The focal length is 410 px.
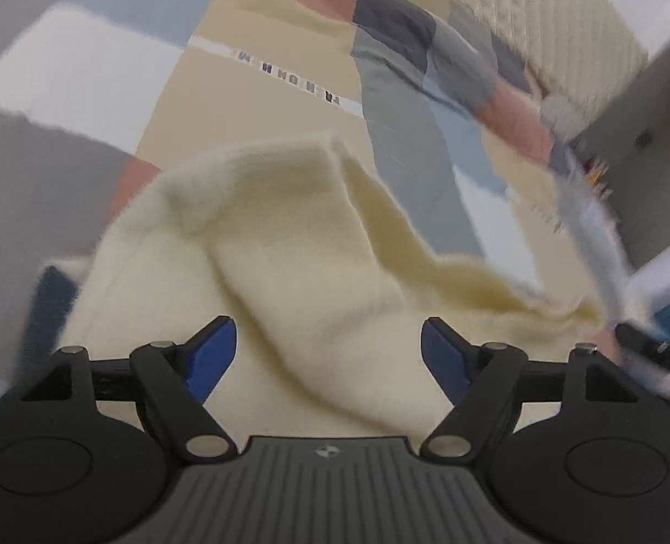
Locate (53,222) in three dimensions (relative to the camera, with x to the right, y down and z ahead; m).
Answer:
(-0.180, -0.027, 0.218)

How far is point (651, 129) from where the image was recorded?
1.30m

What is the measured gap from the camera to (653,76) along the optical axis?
3.576ft

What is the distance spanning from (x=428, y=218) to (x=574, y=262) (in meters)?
0.45

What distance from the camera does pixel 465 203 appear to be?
1.804 ft

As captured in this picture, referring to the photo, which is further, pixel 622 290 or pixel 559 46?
pixel 559 46

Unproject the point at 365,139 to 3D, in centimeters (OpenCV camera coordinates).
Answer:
(3.7, -16.0, 48.2)

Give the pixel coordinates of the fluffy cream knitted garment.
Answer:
[307,268]

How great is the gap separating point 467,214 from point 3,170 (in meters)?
0.52

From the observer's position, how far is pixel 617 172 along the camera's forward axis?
1.50 metres

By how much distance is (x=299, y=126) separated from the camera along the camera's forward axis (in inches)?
16.62

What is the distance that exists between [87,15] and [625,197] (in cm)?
192.9

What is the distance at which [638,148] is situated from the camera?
138.7 cm

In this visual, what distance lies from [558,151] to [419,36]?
0.50m

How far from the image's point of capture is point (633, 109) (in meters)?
1.22

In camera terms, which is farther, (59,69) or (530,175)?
(530,175)

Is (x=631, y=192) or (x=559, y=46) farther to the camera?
(x=631, y=192)

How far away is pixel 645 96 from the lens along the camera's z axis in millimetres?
1166
